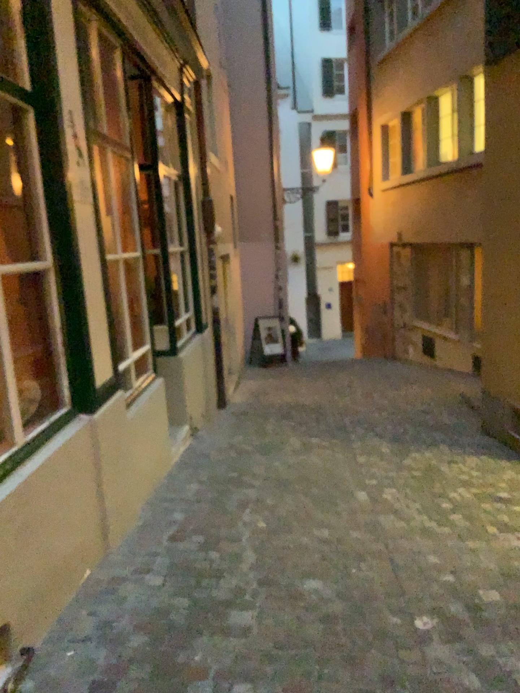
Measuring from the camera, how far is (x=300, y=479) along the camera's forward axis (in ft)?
14.2

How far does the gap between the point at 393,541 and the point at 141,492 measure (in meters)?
1.72

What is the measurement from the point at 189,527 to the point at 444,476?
2.02 meters

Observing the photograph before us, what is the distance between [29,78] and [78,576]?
7.79ft

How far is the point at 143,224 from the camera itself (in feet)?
15.1

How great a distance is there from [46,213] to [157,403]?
2074 mm

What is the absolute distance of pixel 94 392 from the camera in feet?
10.5

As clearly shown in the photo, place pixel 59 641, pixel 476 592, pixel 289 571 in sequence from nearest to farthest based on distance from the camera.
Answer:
pixel 59 641, pixel 476 592, pixel 289 571

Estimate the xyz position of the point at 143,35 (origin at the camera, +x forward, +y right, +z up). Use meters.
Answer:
(4.45, -0.89, 2.34)

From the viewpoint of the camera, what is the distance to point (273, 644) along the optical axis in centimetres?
226

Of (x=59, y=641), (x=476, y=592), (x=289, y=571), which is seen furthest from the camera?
(x=289, y=571)

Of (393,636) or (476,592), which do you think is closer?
(393,636)

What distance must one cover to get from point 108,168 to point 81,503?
6.54 ft

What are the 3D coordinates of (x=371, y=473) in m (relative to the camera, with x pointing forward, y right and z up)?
(4.44, 0.86, -1.04)

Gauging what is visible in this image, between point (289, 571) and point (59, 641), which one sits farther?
point (289, 571)

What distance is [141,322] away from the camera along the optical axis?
4.61 meters

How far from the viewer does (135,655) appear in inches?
86.4

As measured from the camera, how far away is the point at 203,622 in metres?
2.42

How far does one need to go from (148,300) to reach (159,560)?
236 centimetres

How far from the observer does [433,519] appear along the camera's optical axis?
3.52 metres

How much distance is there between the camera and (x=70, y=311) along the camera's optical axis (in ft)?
9.78

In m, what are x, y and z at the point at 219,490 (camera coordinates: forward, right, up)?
(4.10, -0.28, -1.07)
